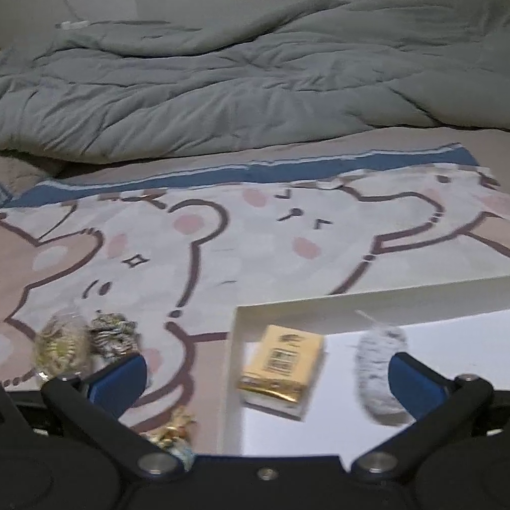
The breadth of the tissue pack at (283, 362) is about 6.1 centimeters.
The tissue pack at (283, 362) appears at a camera distance of 31.2 centimeters.
